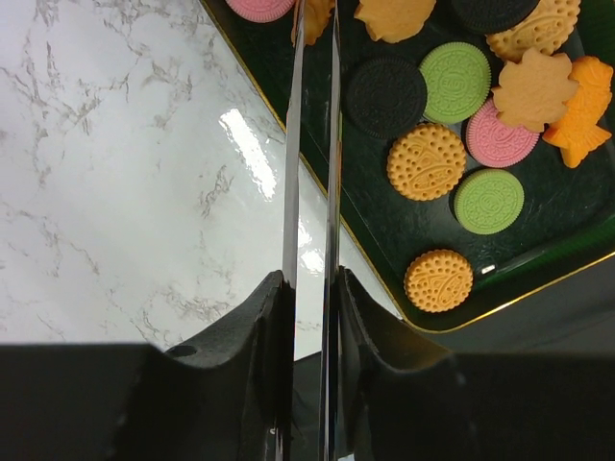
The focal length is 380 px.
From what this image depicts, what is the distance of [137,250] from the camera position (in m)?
0.272

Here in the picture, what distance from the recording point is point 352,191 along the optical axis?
25.1 cm

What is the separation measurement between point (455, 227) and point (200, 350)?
0.224m

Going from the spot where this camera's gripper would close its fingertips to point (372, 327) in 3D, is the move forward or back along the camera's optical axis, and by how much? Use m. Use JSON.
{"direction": "back", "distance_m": 0.062}

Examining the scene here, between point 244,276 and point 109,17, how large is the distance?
182mm

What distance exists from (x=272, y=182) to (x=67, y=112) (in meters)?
0.136

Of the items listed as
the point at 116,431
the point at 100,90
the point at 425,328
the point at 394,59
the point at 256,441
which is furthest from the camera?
the point at 425,328

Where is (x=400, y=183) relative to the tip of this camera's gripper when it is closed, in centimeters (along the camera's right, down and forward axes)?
(5.6, -4.9, 8.6)

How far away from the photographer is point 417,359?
6.5 centimetres

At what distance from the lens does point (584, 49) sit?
0.708 feet

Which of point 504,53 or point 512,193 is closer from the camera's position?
point 504,53

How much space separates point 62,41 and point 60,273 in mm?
160

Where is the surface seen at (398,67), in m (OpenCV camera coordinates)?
(0.046, -0.089, 0.204)

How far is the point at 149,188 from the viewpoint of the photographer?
25.4cm

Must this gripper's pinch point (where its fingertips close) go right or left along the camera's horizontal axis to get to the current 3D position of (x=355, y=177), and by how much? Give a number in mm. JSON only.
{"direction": "right", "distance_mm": 29}

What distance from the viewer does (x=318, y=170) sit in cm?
23.6

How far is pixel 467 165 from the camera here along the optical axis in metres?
0.243

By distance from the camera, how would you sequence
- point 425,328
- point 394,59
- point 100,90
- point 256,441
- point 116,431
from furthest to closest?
point 425,328 → point 100,90 → point 394,59 → point 256,441 → point 116,431

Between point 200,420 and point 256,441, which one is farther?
point 256,441

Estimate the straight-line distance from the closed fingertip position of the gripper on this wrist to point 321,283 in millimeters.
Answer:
134

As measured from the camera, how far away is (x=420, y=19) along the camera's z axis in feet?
0.642

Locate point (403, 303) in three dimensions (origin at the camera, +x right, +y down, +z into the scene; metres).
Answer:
(0.064, 0.051, 0.267)

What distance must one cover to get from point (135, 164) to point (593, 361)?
0.263 meters

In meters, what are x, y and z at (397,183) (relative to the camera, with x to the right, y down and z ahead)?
(0.053, -0.030, 0.236)

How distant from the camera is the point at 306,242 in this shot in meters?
0.269

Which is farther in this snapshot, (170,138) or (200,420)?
(170,138)

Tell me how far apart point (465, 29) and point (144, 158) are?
206mm
